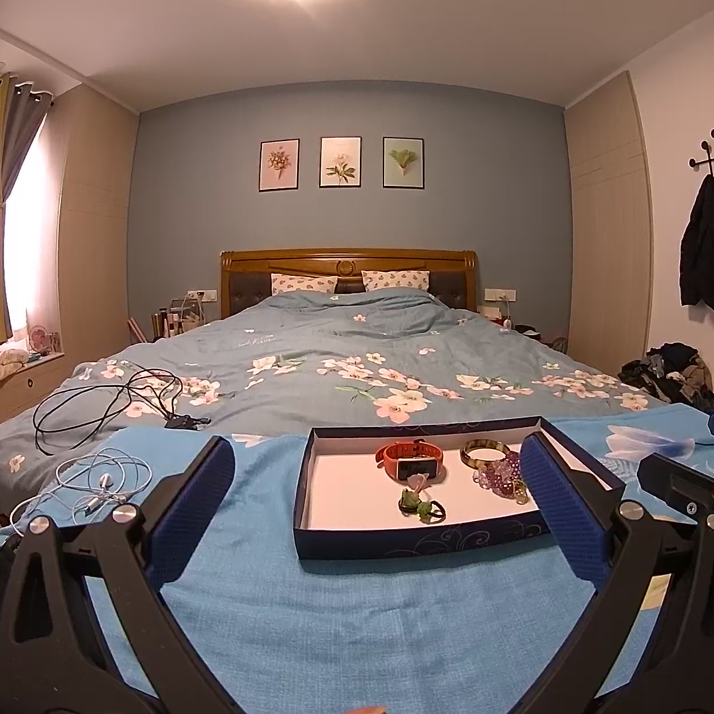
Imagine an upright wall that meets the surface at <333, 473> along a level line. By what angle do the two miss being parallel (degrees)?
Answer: around 88 degrees
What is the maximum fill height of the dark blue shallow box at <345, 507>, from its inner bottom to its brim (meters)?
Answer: around 0.028 meters
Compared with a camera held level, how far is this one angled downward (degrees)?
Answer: around 13 degrees
